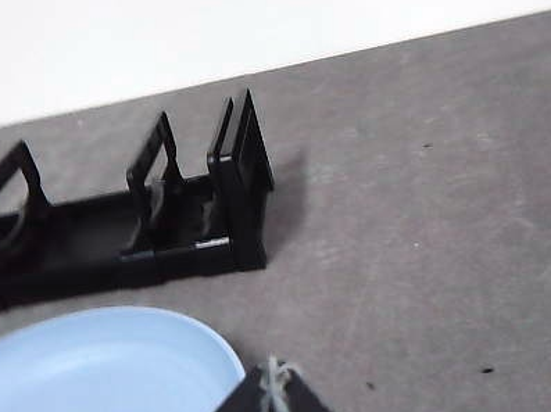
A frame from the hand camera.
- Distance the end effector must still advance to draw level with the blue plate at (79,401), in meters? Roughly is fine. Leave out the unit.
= 0.17
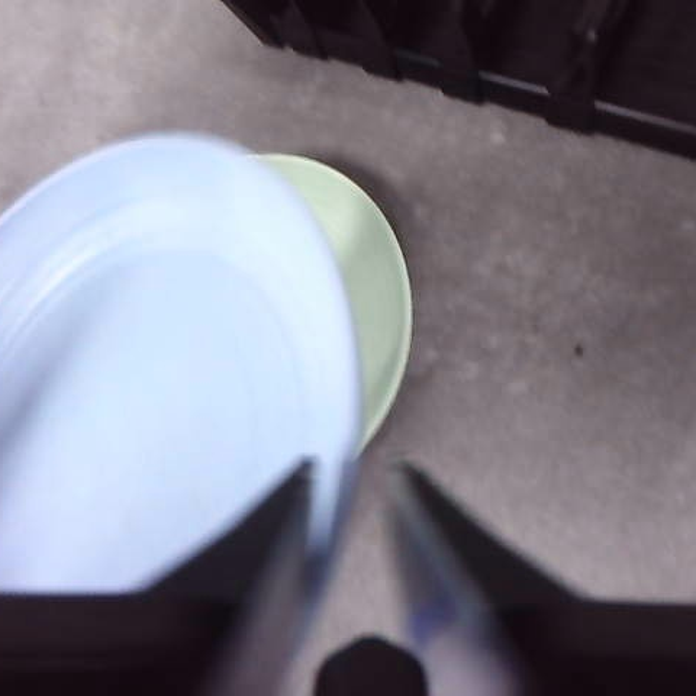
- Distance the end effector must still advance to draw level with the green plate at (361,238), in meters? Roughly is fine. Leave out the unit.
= 0.25
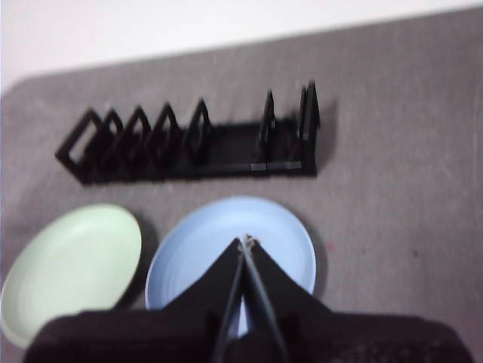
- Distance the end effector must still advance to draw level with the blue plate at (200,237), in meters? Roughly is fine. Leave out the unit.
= 0.29
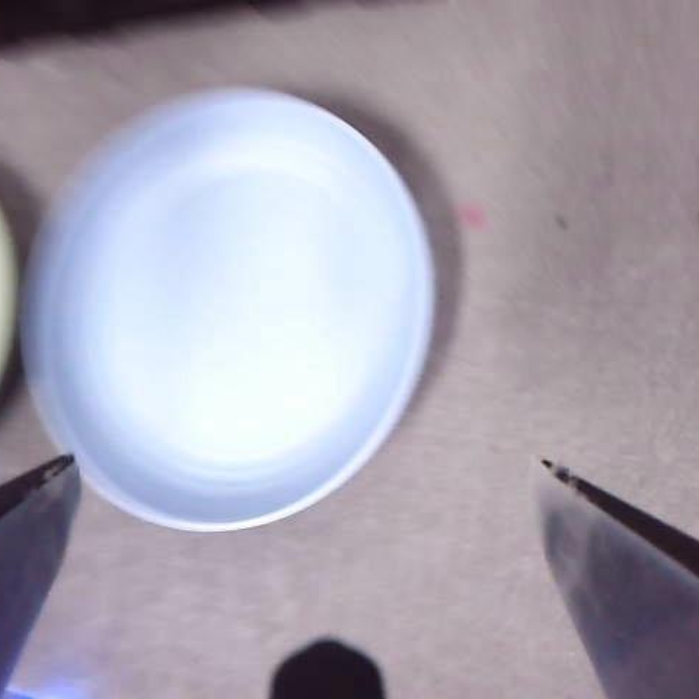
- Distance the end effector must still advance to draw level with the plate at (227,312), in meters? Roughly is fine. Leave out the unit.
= 0.19
